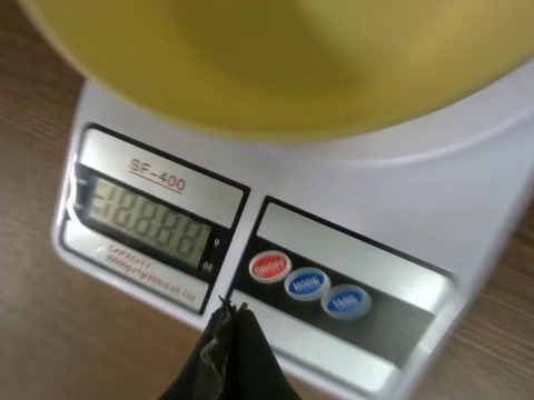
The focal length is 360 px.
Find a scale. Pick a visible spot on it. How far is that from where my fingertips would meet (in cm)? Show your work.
Where the fingertips would meet: pixel (237, 328), depth ≈ 9.5 cm
Scale: pixel (199, 215), depth ≈ 13.3 cm
Forward = object depth - fingertip depth = 13.3 - 9.5 = 3.8 cm
Right of the fingertips ≈ -1.4 cm
Down from the fingertips ≈ -2.8 cm
Straight-line distance = √(forward² + right² + down²) = √(3.8² + (-1.4)² + (-2.8)²) = 4.9 cm
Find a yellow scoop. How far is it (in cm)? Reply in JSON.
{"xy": [286, 71], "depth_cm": 10.2}
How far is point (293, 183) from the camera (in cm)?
12.3
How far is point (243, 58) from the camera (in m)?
0.105
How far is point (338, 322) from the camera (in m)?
0.128
